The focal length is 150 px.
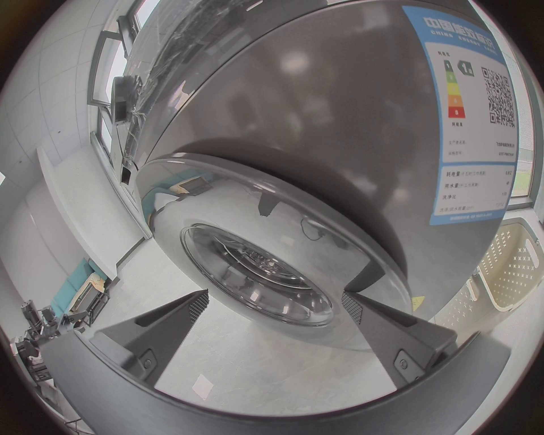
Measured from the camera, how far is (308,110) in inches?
2.43

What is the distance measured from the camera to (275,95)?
6.1 centimetres

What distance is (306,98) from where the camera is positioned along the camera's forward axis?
0.186 feet

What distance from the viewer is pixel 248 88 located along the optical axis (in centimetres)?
6.3

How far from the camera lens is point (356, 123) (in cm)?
5.5
